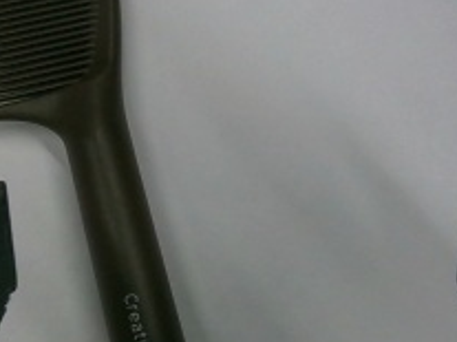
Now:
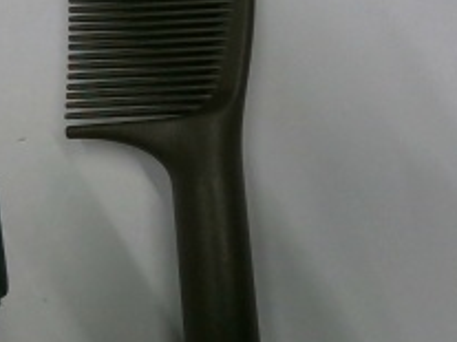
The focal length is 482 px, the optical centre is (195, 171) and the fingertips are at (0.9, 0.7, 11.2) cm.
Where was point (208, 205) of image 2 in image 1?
[97, 155]
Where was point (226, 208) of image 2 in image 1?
[114, 157]
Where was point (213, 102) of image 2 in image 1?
[91, 71]
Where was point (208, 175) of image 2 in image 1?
[92, 128]
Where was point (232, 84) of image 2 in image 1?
[106, 53]
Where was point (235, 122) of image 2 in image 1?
[113, 84]
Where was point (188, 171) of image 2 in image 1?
[76, 129]
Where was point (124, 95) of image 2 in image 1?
[14, 77]
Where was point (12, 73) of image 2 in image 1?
out of view
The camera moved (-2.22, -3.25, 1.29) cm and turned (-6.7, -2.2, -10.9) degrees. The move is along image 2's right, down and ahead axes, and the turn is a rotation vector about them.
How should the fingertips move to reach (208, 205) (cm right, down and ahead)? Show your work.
Same point in image 1: (97, 155)
Lens distortion: small
Corrected for the turn = (97, 155) rotated by (6.7, 2.2, 10.9) degrees = (125, 82)
Shift in y = 82 - 205 = -123 px
Pixels from centre = 82 - 171 = -89 px
Depth = (focal length × move down - pixels from centre × move ahead) / shift = (482 × (-3.25) - (-89) × 1.29) / (-123) = (-1566.5 - (-114.81)) / (-123) = -1451.69 / (-123) = 11.8 cm
Right of the camera = (x - centre x) × depth / focal length = (208 - 195) × 11.8 / 482 = 0.3 cm
Down from the camera = (y - centre y) × depth / focal length = (205 - 171) × 11.8 / 482 = 0.8 cm
Offset = (right, down, depth) - fingertips = (0.3, 0.8, 11.8) - (0.9, 0.7, 11.2) = (-0.6, 0.1, 0.6) cm
Between the fingers? maybe
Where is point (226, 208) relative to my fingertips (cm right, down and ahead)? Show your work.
Same point in image 1: (114, 157)
Lens distortion: small
Corrected for the turn = (114, 157) rotated by (6.7, 2.2, 10.9) degrees = (141, 87)
Shift in y = 87 - 208 = -121 px
Pixels from centre = 87 - 171 = -84 px
Depth = (focal length × move down - pixels from centre × move ahead) / shift = (482 × (-3.25) - (-84) × 1.29) / (-121) = (-1566.5 - (-108.36)) / (-121) = -1458.14 / (-121) = 12.1 cm
Right of the camera = (x - centre x) × depth / focal length = (226 - 195) × 12.1 / 482 = 0.8 cm
Down from the camera = (y - centre y) × depth / focal length = (208 - 171) × 12.1 / 482 = 0.9 cm
Offset = (right, down, depth) - fingertips = (0.8, 0.9, 12.1) - (0.9, 0.7, 11.2) = (-0.1, 0.2, 0.9) cm
Between the fingers? maybe
